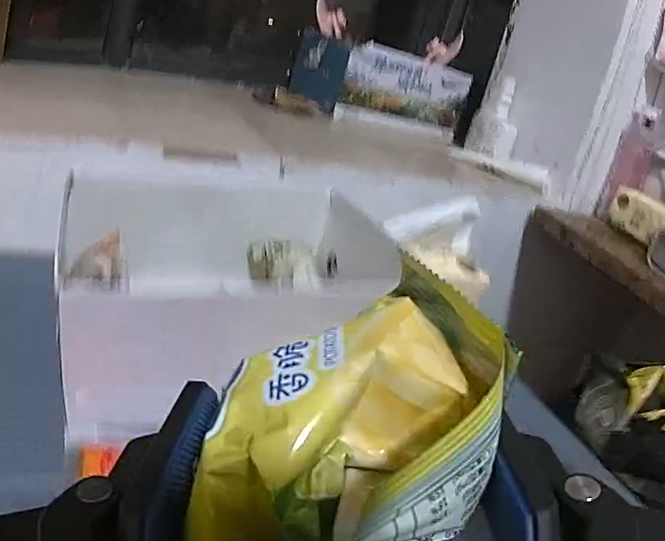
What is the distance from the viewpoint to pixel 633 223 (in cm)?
77.9

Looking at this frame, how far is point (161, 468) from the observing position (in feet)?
0.27

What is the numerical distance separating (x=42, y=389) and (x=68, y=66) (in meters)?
0.76

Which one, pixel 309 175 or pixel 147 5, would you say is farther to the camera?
pixel 147 5

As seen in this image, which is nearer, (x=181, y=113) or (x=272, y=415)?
(x=272, y=415)

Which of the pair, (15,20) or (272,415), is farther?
(15,20)

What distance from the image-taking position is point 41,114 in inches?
20.13

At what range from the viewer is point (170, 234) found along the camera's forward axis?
18.93 inches

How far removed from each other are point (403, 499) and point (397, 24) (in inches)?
49.24

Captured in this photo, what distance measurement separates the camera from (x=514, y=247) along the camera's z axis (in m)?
0.84

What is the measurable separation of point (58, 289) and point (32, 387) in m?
0.13

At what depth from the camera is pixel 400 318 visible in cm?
10.3

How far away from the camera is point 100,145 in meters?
0.47

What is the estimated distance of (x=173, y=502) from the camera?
0.263 feet

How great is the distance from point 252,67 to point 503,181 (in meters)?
0.60

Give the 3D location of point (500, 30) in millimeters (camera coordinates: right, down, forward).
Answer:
(380, -543, 994)

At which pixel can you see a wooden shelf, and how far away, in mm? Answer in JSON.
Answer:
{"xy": [628, 266], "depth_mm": 646}

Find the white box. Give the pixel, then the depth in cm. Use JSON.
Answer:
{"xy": [154, 340], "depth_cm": 29.6}

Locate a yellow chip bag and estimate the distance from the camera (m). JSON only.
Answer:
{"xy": [349, 454], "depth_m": 0.084}

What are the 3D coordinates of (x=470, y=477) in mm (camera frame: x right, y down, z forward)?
(25, 37, 82)
